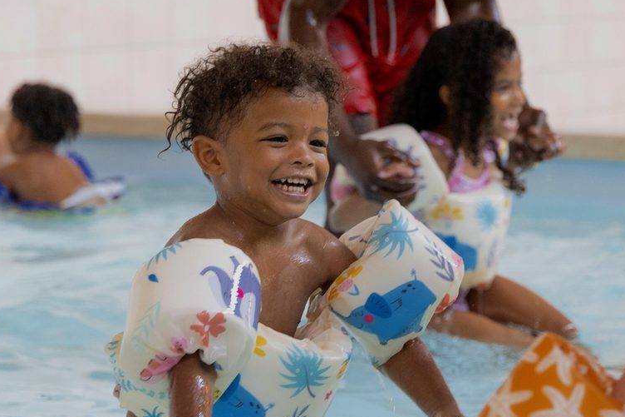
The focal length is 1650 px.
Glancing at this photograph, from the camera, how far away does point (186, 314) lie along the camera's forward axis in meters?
2.59

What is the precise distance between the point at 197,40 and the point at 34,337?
4.71 metres

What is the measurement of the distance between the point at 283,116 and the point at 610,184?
15.2 ft

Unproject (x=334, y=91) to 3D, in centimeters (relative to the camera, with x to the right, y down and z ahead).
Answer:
(4, -20, 290)

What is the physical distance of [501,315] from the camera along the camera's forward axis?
4.92 m

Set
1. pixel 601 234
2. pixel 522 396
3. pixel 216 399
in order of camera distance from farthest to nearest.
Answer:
pixel 601 234 > pixel 216 399 > pixel 522 396

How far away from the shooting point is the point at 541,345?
2006 mm

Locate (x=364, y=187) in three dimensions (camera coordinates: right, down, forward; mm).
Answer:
(136, -54, 4334)

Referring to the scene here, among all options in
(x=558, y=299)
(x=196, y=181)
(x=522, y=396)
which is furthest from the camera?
(x=196, y=181)

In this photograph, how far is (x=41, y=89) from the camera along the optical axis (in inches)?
274

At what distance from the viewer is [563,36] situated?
1145 centimetres

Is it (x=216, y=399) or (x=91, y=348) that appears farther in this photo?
(x=91, y=348)

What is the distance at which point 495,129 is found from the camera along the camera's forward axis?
184 inches

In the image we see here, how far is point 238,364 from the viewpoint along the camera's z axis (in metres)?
2.76

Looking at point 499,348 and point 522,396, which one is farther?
point 499,348

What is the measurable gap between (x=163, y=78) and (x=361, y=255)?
22.0 feet

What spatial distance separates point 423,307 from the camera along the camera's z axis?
9.64ft

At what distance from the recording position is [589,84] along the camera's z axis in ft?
38.3

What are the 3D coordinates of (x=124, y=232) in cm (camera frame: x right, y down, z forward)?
(-78, 10, 695)

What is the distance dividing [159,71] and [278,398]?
6852 mm

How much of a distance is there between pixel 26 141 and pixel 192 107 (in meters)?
4.46

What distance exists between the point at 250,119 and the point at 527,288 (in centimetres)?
254

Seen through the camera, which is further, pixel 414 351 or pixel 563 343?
pixel 414 351
